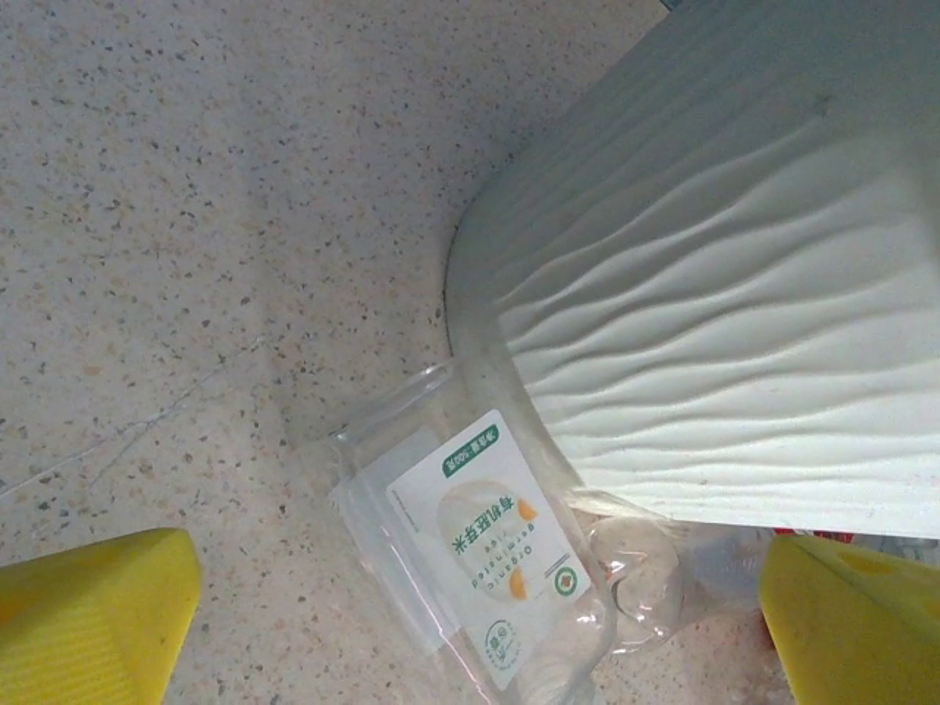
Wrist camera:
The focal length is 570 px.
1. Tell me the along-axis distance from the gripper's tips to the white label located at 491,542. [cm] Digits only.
9.5
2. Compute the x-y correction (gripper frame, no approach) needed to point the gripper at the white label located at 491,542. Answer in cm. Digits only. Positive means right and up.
(0.5, -9.2)
